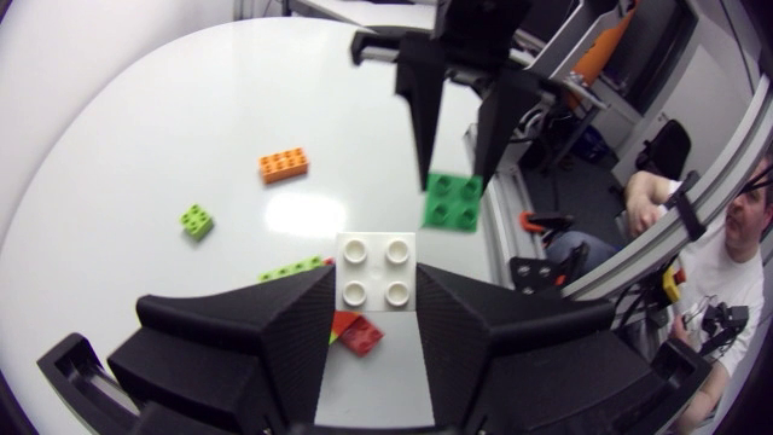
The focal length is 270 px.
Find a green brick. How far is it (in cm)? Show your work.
Pixel: (453, 201)
Opposite edges: (449, 229), (456, 175)
Size in the image = √((456 - 449)² + (229 - 175)²) = 54 px
Actual size ≈ 3.0 cm
Distance from the camera = focal length × actual size / size in the image = 270 × 3.0 / 54 = 15.0 cm
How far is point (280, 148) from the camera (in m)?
0.384
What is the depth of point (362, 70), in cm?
58.3
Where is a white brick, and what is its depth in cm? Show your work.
Pixel: (376, 271)
Opposite edges: (375, 232), (375, 311)
Size in the image = 311 - 232 = 79 px
Actual size ≈ 3.0 cm
Distance from the camera = focal length × actual size / size in the image = 270 × 3.0 / 79 = 10.3 cm
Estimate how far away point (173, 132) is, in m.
0.356
